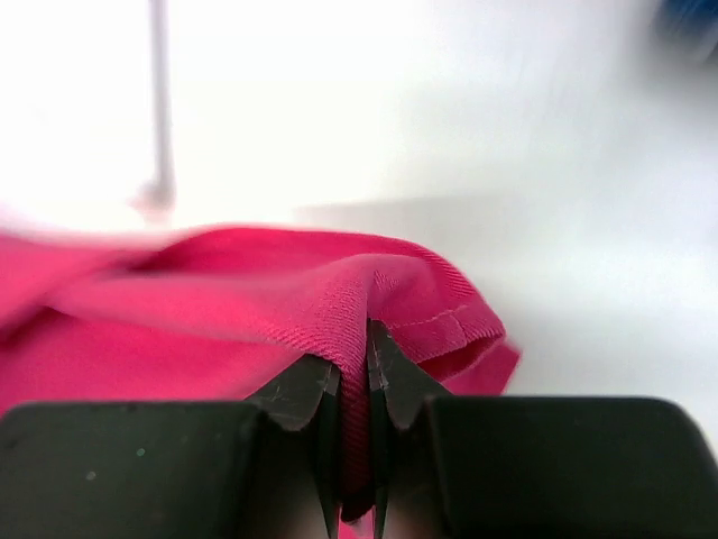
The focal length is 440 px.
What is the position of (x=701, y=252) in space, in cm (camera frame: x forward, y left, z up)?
(30.0, -23.8, 1.1)

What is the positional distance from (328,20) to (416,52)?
0.070m

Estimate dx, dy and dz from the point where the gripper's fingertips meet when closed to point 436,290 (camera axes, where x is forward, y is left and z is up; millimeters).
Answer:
(69, -40, 10)

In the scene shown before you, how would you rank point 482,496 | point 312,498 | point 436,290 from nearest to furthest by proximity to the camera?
point 482,496
point 312,498
point 436,290

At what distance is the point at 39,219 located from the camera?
0.316 metres

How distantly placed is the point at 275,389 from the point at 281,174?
247mm

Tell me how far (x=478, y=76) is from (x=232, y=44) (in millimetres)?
182

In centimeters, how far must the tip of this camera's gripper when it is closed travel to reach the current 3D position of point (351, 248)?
7.5

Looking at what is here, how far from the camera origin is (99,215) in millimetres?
315

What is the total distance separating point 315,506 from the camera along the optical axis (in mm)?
72

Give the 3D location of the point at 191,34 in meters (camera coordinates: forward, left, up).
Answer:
(0.327, 0.122, 0.174)

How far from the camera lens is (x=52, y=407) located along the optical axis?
3.5 cm

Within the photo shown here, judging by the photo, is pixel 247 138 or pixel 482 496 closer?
pixel 482 496

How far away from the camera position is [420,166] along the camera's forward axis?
312 mm

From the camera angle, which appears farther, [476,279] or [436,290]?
[476,279]

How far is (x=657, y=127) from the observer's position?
30.9 cm

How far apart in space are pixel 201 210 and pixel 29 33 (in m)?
0.194

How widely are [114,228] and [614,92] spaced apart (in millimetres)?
370

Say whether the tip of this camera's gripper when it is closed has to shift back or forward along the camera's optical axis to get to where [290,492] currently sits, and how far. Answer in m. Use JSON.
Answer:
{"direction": "back", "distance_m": 0.094}

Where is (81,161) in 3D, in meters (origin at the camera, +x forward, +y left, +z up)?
(0.319, 0.200, 0.078)

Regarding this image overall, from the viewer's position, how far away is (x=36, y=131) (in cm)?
32.3

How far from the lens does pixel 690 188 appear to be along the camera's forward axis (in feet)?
0.997

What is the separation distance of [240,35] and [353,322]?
0.966 feet

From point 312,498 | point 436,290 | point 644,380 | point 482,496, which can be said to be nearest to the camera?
point 482,496

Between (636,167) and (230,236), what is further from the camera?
(636,167)

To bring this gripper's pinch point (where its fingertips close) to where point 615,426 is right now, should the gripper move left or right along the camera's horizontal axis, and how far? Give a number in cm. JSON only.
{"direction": "right", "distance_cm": 1.9}

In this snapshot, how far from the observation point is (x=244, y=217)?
312mm
